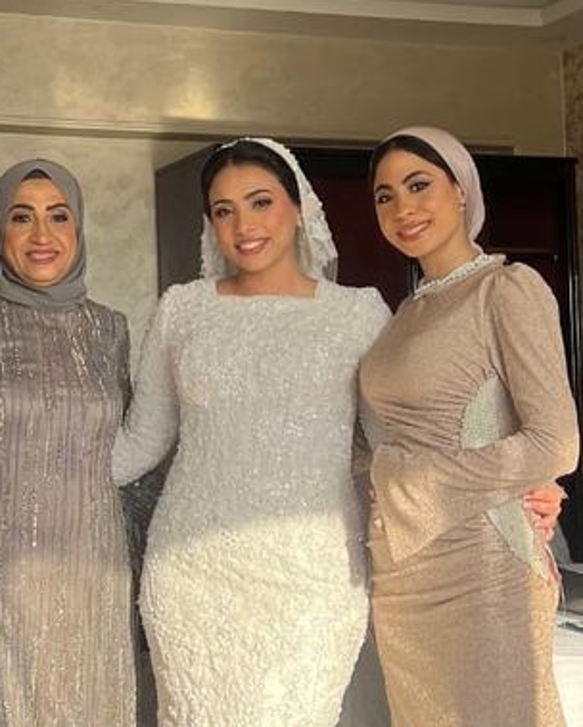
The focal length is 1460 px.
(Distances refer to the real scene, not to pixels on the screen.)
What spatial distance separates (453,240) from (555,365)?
32 cm

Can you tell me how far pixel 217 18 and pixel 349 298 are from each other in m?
3.81

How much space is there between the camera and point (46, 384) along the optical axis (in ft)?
8.12

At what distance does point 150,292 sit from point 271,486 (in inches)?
158

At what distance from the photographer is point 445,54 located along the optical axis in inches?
266

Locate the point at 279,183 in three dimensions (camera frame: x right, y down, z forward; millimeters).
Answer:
(-23, -309, 2518)

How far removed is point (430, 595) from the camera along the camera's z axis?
2.40m

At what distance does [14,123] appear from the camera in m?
5.86

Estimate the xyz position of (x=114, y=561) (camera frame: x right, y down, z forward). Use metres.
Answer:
(-0.30, 0.34, 2.49)

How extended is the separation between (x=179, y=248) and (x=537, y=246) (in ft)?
5.08

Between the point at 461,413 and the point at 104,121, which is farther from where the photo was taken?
the point at 104,121

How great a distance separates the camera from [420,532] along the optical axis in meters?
2.37

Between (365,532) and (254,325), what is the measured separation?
40 cm

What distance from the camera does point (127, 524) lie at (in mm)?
2628

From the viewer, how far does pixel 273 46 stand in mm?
6356

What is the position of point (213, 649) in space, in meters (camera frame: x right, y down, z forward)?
(-0.13, 0.46, 2.37)

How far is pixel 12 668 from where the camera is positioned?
2.42 m

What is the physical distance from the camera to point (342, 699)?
8.26ft

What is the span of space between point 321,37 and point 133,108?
3.09 ft

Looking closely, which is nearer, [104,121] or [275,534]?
[275,534]

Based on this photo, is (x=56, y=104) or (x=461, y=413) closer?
(x=461, y=413)
